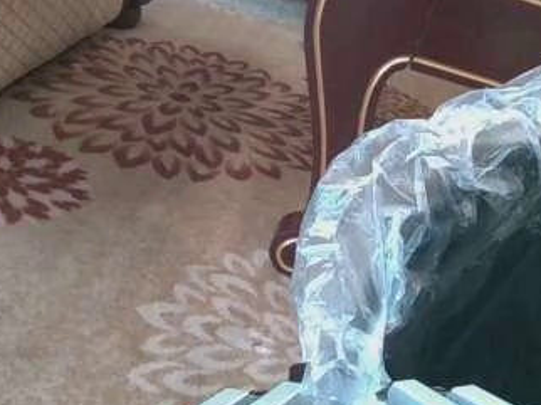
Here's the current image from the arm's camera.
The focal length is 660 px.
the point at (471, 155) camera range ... 205 millimeters.
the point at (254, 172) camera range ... 1063 millimeters.
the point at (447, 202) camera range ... 202 millimeters.
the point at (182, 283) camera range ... 788 millimeters.
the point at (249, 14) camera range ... 1794 millimeters.
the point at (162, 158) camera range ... 1028 millimeters.
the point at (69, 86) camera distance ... 1162 millimeters.
